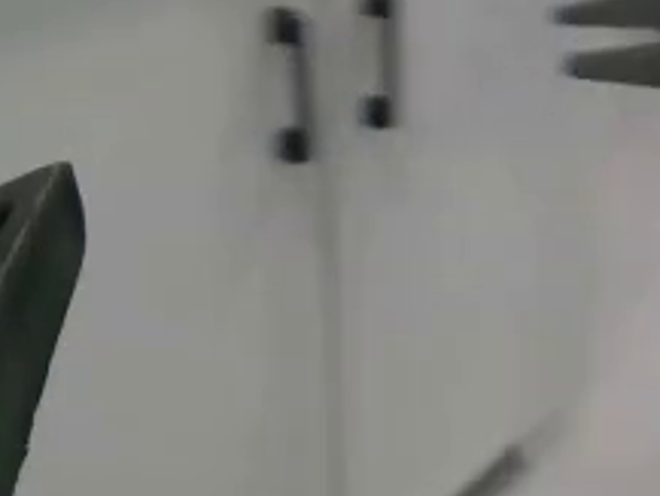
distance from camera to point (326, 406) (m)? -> 0.772 m
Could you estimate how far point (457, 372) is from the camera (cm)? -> 90.2 cm
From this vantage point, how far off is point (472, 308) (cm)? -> 87.9 cm
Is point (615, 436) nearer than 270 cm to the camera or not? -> Yep
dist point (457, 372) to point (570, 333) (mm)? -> 203 mm
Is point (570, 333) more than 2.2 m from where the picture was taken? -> Nope
